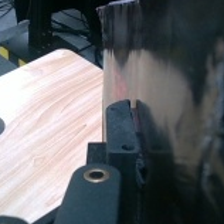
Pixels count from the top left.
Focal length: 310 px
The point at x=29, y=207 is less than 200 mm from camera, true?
No.
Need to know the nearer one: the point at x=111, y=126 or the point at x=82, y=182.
point at x=82, y=182
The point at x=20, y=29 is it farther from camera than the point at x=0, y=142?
Yes.
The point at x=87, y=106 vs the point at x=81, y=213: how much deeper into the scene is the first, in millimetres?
469
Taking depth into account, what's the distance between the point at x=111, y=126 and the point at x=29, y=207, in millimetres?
322
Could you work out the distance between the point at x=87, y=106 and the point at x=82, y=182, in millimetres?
462
